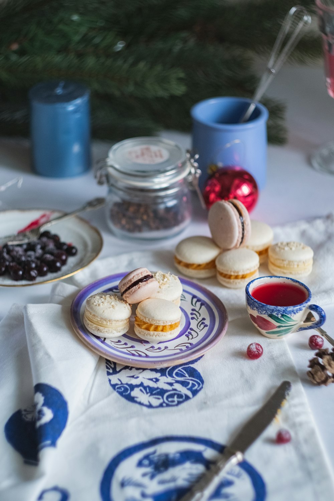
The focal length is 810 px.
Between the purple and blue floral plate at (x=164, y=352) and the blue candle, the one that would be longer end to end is the purple and blue floral plate.
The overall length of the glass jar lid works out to one hundred one millimetres.
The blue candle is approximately eighty millimetres in width.
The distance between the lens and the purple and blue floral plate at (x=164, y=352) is eight hundred thirteen millimetres.
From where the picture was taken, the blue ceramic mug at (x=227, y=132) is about one thousand thirty-one millimetres away.
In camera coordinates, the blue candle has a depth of one thousand one hundred six millimetres.
